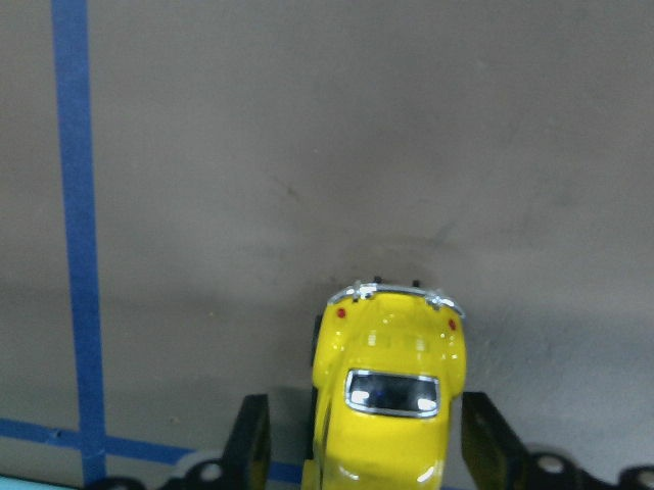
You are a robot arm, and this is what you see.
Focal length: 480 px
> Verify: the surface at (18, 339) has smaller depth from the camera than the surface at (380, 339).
Nope.
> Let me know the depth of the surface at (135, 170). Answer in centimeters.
Approx. 14.6 cm.
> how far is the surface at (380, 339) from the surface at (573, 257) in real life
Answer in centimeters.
Approx. 6.8 cm.
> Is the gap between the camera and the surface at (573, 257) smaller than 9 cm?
Nope.
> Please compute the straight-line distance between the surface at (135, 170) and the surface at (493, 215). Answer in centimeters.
Approx. 11.0 cm.
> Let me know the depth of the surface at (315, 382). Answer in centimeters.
Approx. 13.6 cm.
